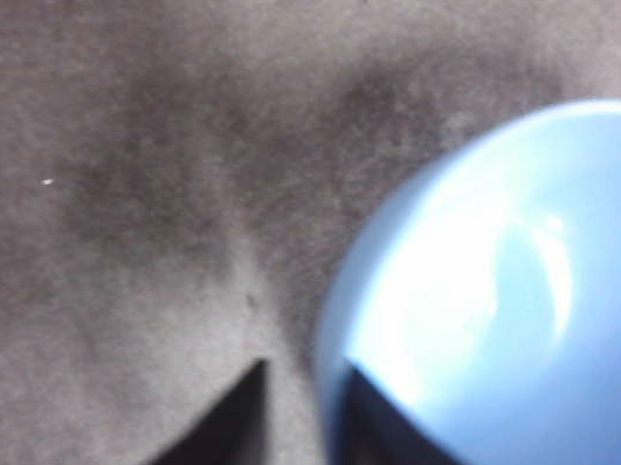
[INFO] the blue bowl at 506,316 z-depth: 16.3 cm
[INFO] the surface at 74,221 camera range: 13.7 cm
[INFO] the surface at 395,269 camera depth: 15.1 cm
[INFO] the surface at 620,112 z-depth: 12.0 cm
